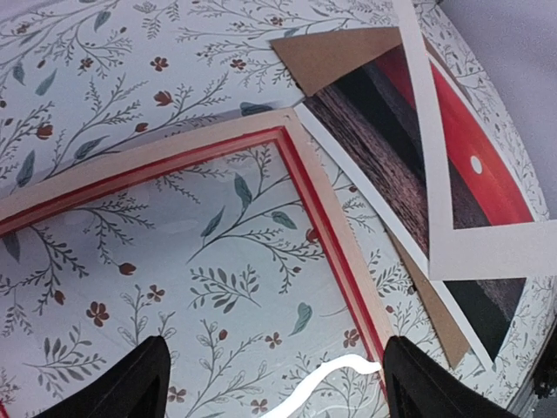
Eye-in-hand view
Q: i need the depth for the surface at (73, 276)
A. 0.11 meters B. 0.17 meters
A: B
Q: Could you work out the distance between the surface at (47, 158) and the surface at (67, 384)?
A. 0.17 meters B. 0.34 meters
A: A
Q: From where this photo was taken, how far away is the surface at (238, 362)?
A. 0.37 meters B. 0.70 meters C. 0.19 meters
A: C
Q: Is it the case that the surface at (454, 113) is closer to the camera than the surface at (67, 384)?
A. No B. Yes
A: A
